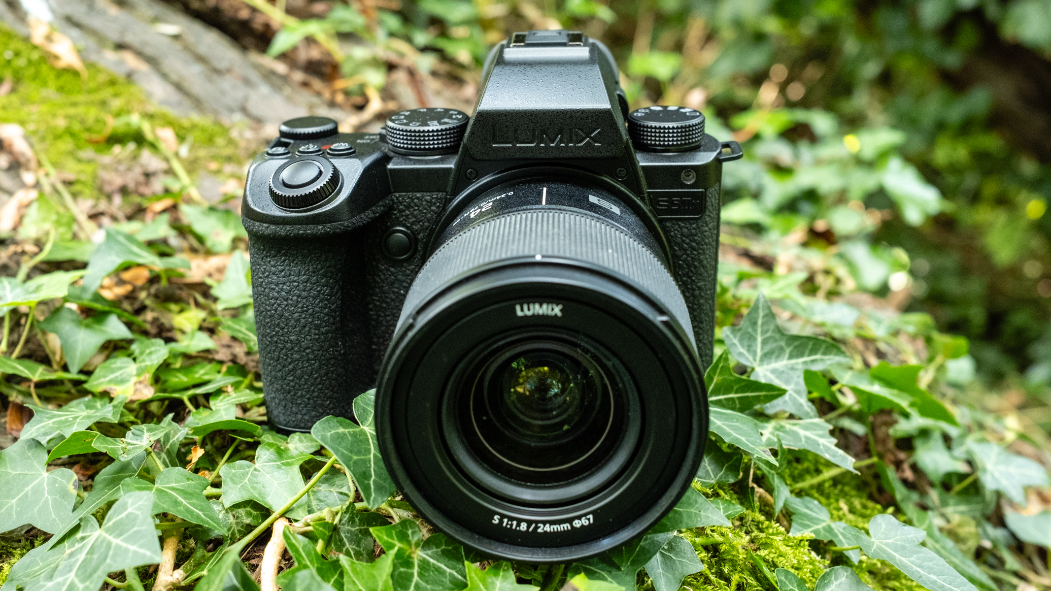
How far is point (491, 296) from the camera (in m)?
0.328
